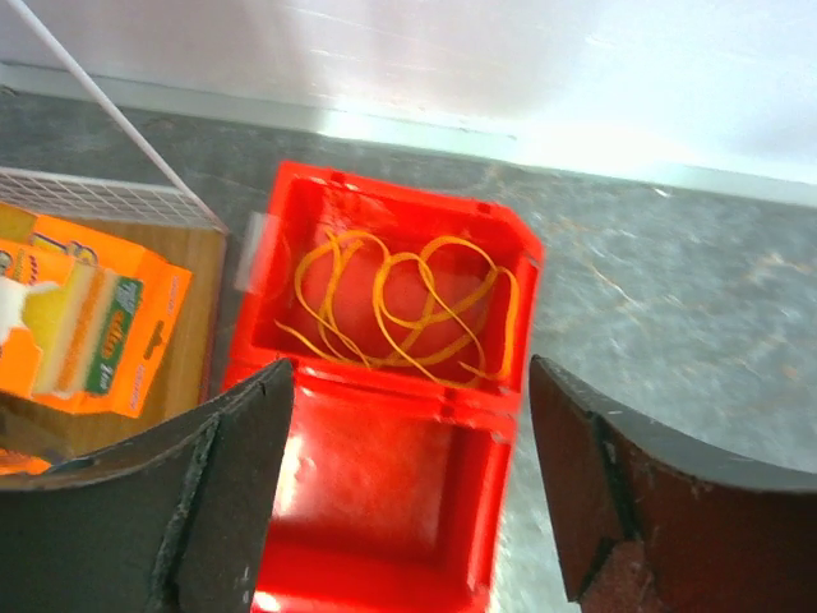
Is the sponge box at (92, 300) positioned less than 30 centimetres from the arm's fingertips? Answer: yes
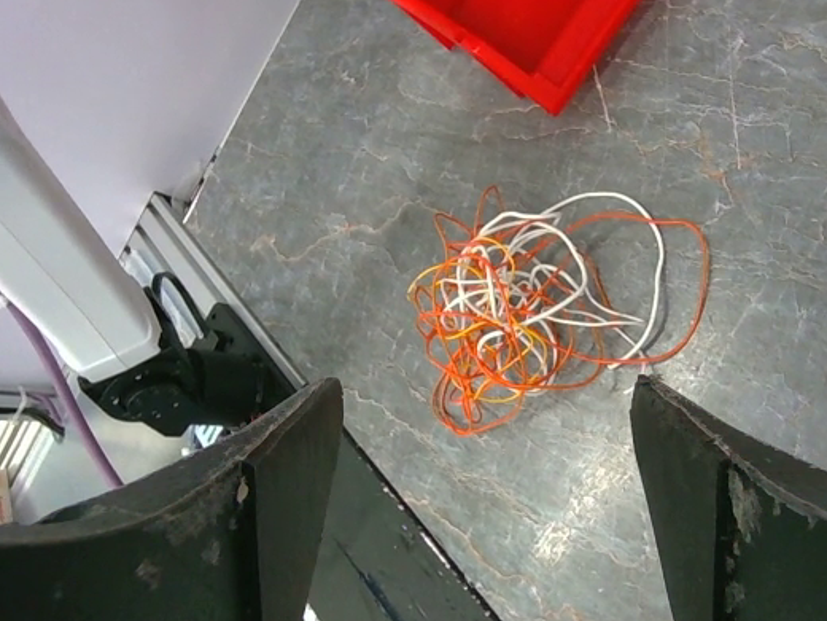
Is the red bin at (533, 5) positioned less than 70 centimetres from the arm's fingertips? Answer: yes
